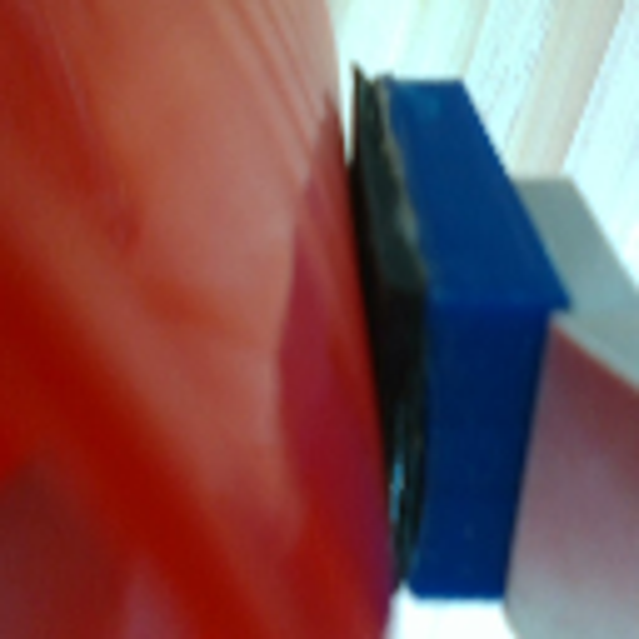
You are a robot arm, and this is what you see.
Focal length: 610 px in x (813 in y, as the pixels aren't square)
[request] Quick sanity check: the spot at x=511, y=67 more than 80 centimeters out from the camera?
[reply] no
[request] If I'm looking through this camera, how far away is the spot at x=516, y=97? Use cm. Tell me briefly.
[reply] Close to 34.2 centimeters.
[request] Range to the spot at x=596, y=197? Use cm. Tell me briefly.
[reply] Somewhere near 35.4 centimeters.
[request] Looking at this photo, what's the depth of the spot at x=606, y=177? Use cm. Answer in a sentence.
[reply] That's 35.1 centimeters.
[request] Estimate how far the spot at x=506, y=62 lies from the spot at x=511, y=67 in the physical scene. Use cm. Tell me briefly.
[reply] roughly 0.3 centimeters
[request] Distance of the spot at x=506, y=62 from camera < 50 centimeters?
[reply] yes
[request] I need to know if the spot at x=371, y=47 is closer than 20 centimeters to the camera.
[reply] no
